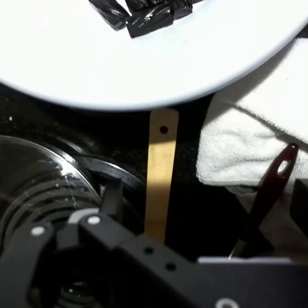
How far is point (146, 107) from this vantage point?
0.168 metres

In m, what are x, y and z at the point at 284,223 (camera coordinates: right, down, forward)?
(0.124, 0.066, 0.300)

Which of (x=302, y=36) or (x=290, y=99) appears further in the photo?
(x=302, y=36)

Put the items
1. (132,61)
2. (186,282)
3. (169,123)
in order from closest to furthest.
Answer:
1. (186,282)
2. (132,61)
3. (169,123)

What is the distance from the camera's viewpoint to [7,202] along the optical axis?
334mm

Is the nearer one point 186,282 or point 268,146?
point 186,282

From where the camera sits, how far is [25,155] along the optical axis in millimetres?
306

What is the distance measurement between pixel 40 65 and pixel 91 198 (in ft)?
0.522

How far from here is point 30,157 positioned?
30.4 centimetres

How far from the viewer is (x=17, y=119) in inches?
12.75

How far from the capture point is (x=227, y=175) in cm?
28.5

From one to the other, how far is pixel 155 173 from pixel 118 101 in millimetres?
160

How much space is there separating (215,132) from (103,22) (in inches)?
5.33

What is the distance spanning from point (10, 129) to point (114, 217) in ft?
0.813

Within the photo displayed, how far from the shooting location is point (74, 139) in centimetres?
32.3

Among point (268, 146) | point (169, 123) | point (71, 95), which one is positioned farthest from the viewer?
point (169, 123)

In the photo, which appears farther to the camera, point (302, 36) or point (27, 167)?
point (27, 167)

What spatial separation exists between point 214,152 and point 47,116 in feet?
0.563

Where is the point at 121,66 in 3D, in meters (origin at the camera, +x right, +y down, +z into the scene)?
(-0.021, -0.057, 0.205)

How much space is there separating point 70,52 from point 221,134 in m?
0.135

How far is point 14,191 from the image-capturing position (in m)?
0.330

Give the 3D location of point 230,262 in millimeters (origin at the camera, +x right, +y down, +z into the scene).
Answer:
(23, 33, 97)

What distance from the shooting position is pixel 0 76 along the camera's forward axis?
172 mm
